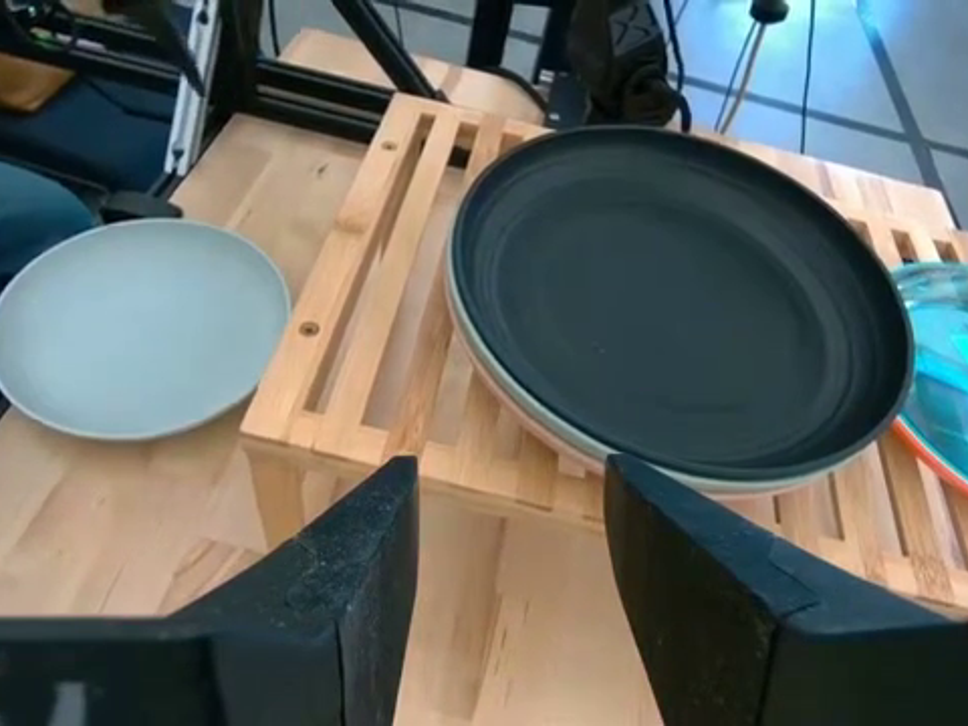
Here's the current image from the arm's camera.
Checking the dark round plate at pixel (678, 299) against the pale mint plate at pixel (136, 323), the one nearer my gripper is the dark round plate.
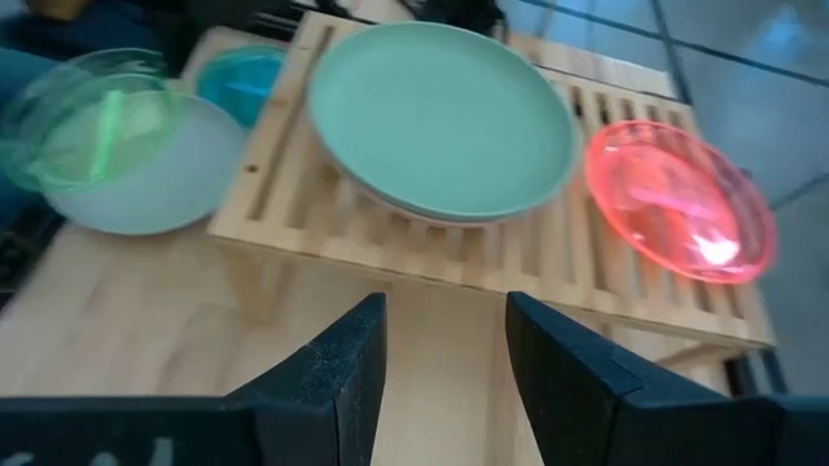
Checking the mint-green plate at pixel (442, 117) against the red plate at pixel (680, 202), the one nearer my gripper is the mint-green plate.
